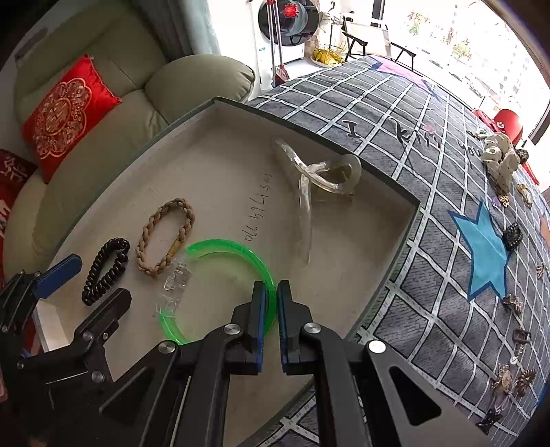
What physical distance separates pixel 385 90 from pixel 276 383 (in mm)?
386

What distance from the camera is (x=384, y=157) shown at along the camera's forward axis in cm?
17.5

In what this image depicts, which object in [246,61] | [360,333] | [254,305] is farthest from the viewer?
[246,61]

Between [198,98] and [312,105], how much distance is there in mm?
284

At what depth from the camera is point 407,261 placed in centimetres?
13.3

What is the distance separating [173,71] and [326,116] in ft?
1.715

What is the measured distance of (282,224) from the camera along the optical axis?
14.6 centimetres

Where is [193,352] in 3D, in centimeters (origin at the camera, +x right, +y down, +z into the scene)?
(-2.9, 4.4, 6.7)

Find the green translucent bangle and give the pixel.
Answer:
(237,248)

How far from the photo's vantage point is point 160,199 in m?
0.160

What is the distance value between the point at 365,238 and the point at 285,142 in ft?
0.307

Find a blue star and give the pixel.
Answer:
(485,251)

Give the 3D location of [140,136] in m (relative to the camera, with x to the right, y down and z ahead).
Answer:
(-0.273, -0.210, 0.353)

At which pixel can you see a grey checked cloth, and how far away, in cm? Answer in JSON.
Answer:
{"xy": [430, 172], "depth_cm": 16.7}

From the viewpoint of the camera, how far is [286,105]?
21.5cm

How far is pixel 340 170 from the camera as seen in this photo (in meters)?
0.133

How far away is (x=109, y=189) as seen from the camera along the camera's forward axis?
0.478 feet

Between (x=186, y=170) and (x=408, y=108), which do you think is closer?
(x=186, y=170)

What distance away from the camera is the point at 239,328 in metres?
0.077
